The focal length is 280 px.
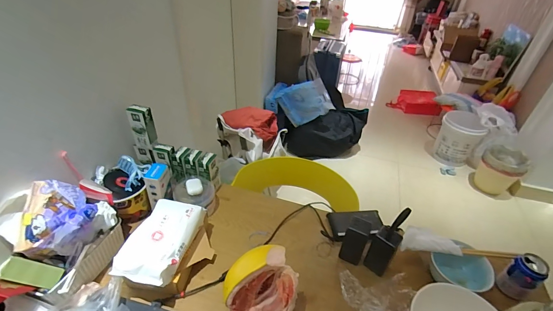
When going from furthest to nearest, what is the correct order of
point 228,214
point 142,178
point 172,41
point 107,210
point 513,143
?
1. point 513,143
2. point 172,41
3. point 228,214
4. point 142,178
5. point 107,210

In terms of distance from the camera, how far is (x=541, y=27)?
202.8cm

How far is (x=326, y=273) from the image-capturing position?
28.79 inches

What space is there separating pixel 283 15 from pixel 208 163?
5.226ft

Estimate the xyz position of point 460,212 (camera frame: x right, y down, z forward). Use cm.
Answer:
(124.0, 38.3, 191.7)

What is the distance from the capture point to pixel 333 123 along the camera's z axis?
214.9cm

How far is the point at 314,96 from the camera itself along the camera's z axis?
2038 mm

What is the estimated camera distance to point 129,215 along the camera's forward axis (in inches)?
31.21

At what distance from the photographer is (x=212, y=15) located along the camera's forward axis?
1.711m

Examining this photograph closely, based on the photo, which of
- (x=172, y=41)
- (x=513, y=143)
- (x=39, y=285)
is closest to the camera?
(x=39, y=285)

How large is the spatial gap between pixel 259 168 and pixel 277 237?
32.6 cm

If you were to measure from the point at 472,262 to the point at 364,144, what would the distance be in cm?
189.1

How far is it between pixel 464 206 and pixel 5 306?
228.1cm

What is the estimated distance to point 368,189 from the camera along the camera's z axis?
2139 millimetres

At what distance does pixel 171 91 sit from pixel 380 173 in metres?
1.633

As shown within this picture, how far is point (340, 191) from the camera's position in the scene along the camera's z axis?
1.003 metres

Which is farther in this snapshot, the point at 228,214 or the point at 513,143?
the point at 513,143

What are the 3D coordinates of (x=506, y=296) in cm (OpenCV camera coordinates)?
(55.2, 33.8, 68.2)

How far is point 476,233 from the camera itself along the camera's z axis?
1808 millimetres

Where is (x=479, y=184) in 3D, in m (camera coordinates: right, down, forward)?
(1.470, 0.210, 2.058)

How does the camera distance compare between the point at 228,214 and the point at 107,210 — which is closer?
the point at 107,210

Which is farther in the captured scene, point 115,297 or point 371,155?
point 371,155

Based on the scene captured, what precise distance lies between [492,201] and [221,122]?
1.927 m
